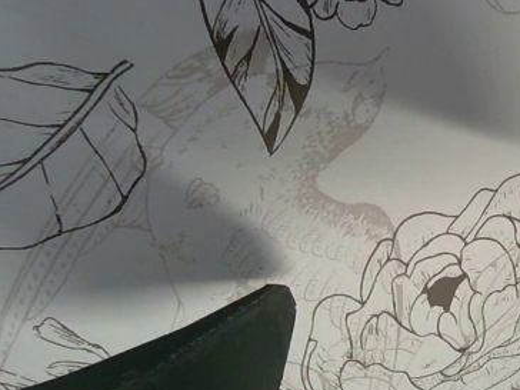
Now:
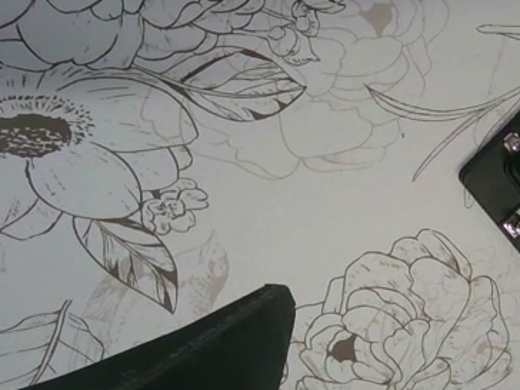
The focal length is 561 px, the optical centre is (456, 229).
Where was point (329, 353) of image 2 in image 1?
[425, 290]
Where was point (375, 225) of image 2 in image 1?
out of view
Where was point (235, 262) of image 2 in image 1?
[387, 111]
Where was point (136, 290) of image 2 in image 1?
[238, 93]
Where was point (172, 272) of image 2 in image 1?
[302, 86]
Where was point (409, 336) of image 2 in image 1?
[515, 298]
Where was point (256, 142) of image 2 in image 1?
out of view
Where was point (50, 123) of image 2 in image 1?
out of view
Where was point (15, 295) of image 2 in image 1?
[39, 8]
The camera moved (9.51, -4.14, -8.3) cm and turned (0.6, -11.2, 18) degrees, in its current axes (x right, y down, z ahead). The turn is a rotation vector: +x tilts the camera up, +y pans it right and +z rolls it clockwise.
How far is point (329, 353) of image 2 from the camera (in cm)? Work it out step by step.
Same point in image 1: (425, 290)
Lens distortion: small
With the camera's turn undone = (425, 290) rotated by (-0.6, 11.2, -18) degrees = (555, 286)
Disparity in x = 555 - 329 = 226 px
Pixels from centre = 555 - 456 = 99 px
Depth = (focal length * move right - pixels from centre * move ahead) / disparity = (561 * 9.51 - 99 * (-8.3)) / 226 = (5335.11 - (-821.7)) / 226 = 6156.81 / 226 = 27.2 cm
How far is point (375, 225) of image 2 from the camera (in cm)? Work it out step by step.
Same point in image 1: out of view, so can't triangulate
Depth by eye: about 25.6 cm
